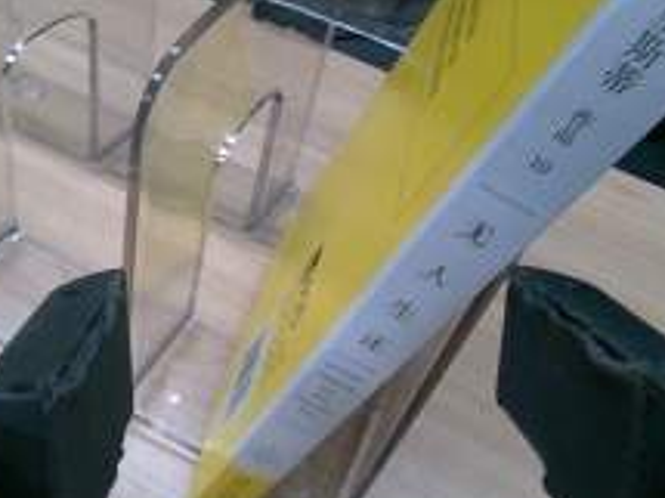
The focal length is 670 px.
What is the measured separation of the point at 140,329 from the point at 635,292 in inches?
9.31

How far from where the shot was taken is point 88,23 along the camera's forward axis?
9.74 inches

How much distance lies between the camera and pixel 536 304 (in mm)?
93

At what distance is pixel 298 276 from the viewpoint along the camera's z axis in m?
0.19

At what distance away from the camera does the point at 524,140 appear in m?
0.10

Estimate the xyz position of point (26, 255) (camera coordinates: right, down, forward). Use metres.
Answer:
(-0.119, 0.002, 0.250)

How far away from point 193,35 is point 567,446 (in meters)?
0.11

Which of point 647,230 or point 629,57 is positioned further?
point 647,230

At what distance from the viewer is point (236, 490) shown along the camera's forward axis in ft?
0.57

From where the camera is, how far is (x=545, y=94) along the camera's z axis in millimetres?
93

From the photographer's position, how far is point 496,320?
0.950ft

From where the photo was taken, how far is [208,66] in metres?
0.16

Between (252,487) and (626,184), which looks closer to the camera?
(252,487)

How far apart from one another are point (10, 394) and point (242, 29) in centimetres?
13.1

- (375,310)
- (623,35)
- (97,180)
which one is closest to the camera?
(623,35)

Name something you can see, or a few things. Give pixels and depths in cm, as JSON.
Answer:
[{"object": "yellow book", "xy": [443, 190], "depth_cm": 10.7}]

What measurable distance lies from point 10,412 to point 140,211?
97 millimetres

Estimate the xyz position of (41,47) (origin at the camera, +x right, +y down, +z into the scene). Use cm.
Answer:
(-15.8, -11.0, 35.3)
